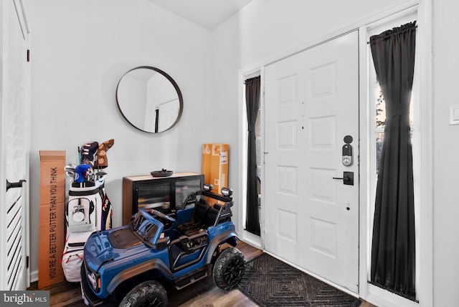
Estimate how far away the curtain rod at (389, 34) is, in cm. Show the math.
Opposite edges: (369, 39), (417, 25)
Physical size ≈ 39.1 cm
Apparent size = sqrt((417 - 369)^2 + (39 - 25)^2) = 50 px
Focal length ≈ 220 px
Distance from the camera = focal length * physical size / apparent size = 220 * 39.1 / 50 = 172.0 cm
